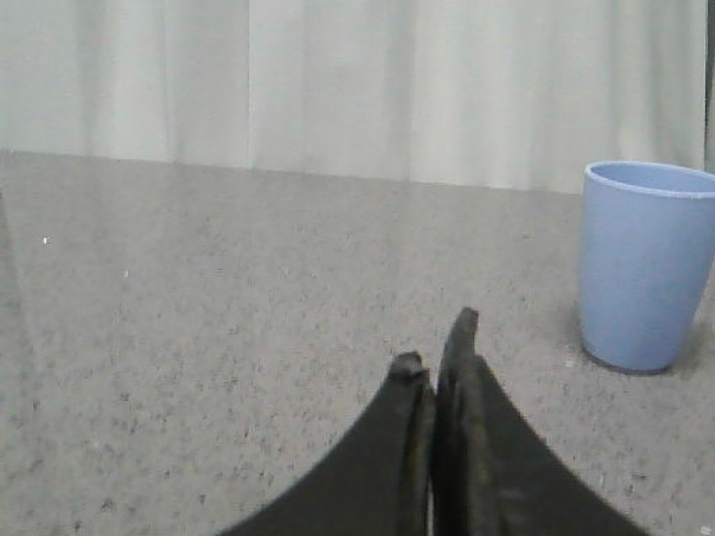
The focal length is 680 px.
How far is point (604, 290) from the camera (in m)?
0.374
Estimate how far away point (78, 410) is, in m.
0.314
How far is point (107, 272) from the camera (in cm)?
47.5
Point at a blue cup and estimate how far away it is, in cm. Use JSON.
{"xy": [654, 216], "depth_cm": 34.5}
